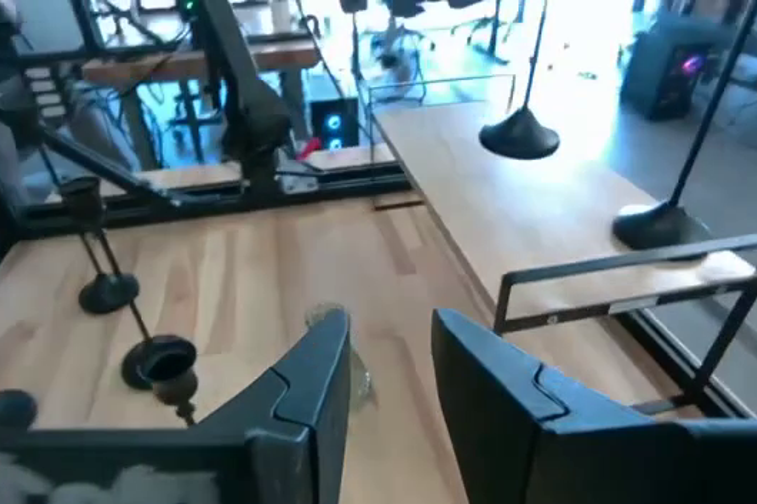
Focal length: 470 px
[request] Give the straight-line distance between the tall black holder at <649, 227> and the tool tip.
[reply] 32 cm, roughly.
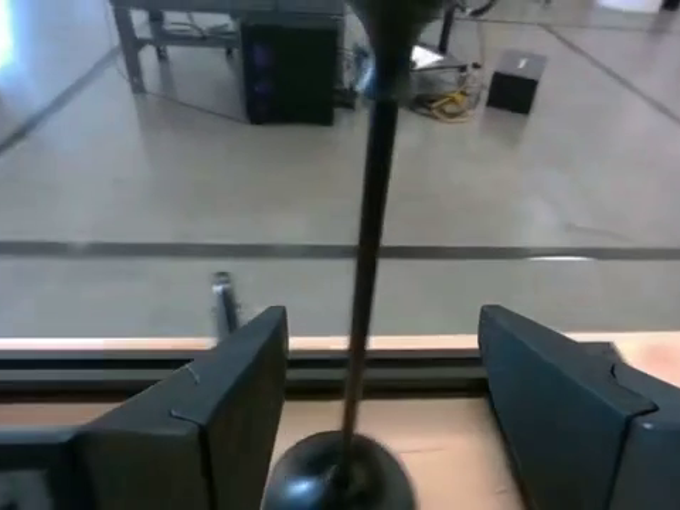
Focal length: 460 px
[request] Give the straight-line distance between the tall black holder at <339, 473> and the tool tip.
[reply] 10 cm, roughly.
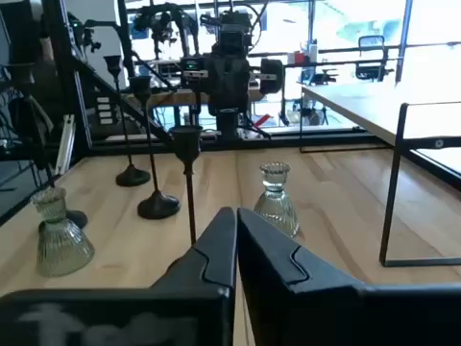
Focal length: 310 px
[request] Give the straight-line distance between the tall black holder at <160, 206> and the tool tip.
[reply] 39 cm, roughly.
